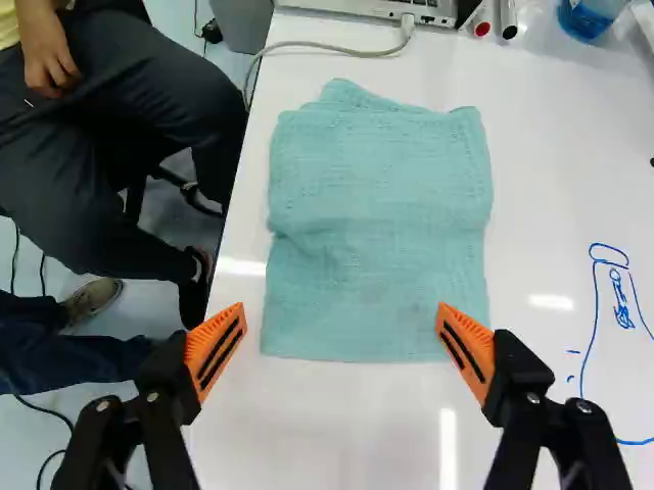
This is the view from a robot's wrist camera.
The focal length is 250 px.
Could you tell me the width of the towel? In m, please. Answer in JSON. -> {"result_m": 0.179}
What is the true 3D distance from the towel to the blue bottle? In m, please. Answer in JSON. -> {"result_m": 0.401}
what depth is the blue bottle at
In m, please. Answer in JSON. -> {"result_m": 0.287}
